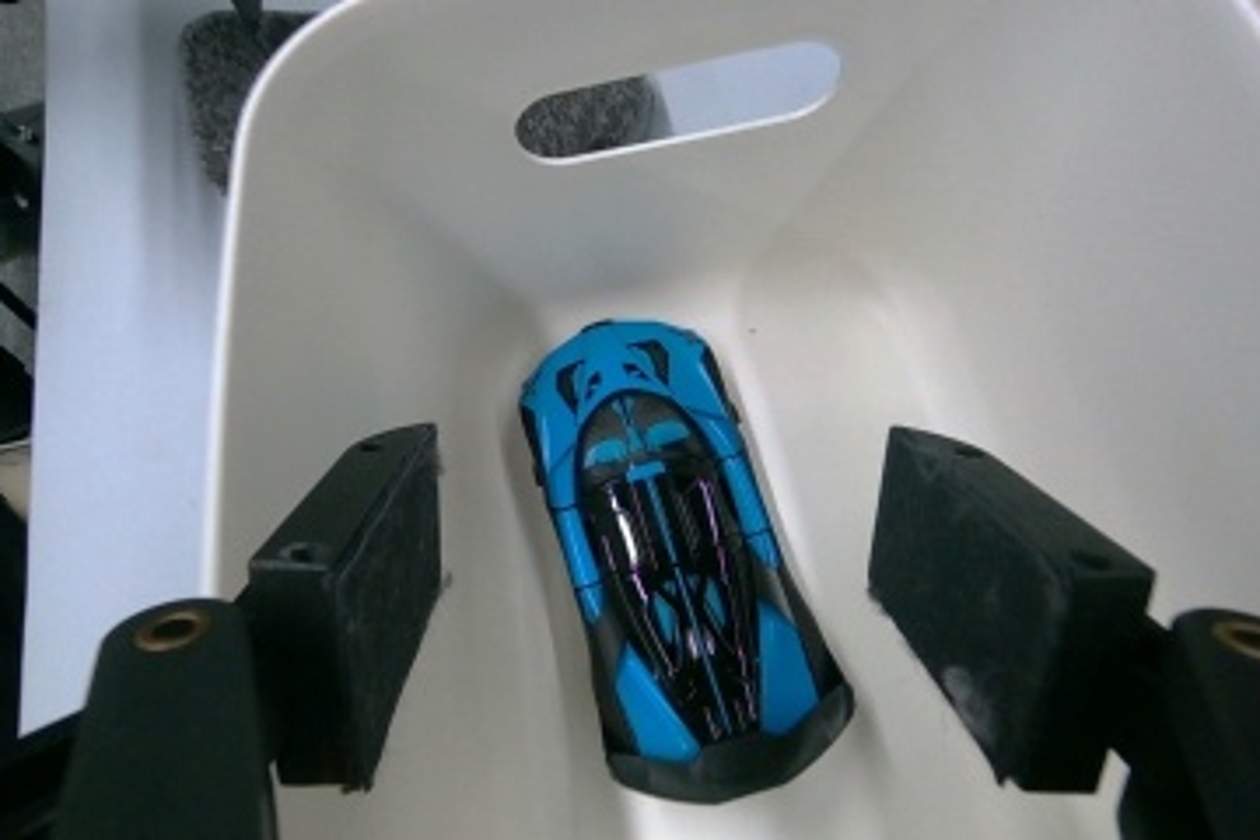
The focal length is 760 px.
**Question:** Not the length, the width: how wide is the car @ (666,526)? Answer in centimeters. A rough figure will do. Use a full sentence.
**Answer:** A gripper closing on the car @ (666,526) needs an opening of about 6 cm.

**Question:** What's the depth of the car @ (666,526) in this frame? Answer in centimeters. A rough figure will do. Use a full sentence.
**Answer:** In camera coordinates, the car @ (666,526) has a depth of 22 cm.

